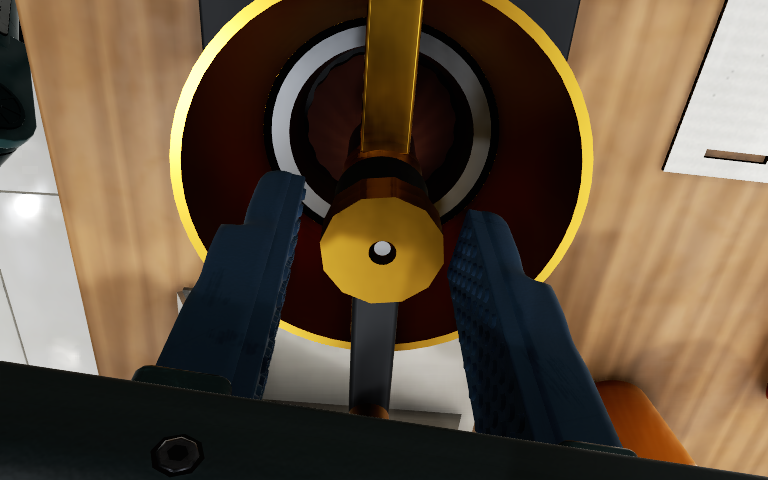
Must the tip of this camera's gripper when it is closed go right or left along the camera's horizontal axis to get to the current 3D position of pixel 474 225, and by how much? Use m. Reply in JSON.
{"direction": "right", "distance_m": 0.022}

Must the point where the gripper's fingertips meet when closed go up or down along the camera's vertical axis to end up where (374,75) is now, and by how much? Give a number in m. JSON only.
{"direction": "up", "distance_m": 0.040}

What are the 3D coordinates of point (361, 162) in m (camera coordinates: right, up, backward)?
(-0.006, 0.021, -0.160)

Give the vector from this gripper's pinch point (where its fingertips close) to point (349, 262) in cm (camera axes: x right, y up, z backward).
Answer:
(-0.7, -0.9, 0.8)

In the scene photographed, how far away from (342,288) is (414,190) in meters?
0.030

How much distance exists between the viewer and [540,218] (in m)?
0.191

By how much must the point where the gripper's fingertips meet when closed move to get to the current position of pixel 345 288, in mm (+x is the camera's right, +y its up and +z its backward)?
(-8, -15, 4)

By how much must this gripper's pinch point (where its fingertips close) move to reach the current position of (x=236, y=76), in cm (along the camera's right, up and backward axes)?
(-4.1, 4.3, -2.0)

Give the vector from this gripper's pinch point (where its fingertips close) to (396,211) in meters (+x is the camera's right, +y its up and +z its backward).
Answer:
(0.004, 0.003, 0.015)

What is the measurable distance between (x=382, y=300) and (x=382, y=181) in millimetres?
30

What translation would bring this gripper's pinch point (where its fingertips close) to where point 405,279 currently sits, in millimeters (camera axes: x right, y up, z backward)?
(6, -13, 5)

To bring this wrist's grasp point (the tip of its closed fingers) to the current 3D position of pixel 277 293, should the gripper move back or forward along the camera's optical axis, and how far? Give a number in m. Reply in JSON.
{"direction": "back", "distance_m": 0.049}

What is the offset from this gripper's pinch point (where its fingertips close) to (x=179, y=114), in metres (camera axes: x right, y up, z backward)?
(-0.054, 0.030, -0.009)

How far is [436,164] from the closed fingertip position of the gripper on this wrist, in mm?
77

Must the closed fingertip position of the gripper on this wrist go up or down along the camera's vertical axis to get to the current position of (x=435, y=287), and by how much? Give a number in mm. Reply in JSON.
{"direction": "down", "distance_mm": 20}

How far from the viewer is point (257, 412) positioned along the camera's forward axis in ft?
0.207

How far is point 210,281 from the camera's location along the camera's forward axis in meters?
0.101

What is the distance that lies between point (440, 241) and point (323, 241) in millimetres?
28

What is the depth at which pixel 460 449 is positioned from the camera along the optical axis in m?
0.065

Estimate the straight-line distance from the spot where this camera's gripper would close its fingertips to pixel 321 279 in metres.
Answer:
0.066
